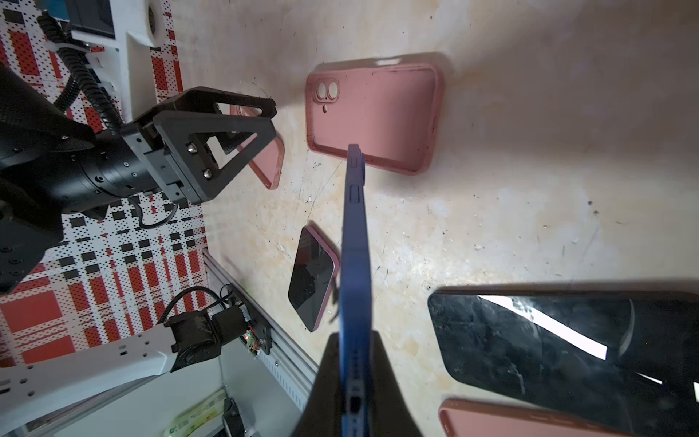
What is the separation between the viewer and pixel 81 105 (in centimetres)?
51.9

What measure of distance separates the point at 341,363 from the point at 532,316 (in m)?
0.146

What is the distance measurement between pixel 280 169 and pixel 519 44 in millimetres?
285

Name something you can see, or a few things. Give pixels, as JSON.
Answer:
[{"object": "dark glass screen", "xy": [312, 278]}]

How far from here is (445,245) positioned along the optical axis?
19.3cm

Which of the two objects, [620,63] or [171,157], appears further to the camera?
[171,157]

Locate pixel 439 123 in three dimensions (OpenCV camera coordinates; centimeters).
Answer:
(6.2, -6.1, 17.7)

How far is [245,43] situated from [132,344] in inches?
18.05

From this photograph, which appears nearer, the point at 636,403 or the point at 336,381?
the point at 336,381

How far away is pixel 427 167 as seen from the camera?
190 millimetres

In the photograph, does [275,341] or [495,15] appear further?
[275,341]

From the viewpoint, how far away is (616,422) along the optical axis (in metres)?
0.134

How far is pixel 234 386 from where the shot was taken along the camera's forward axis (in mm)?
781

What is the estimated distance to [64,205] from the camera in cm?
21.1

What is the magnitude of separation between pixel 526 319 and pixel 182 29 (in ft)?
2.365

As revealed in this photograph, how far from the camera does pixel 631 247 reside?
0.403 feet

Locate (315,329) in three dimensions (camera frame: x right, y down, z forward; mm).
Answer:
(-57, 158, 355)

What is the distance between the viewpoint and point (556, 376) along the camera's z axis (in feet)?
0.493
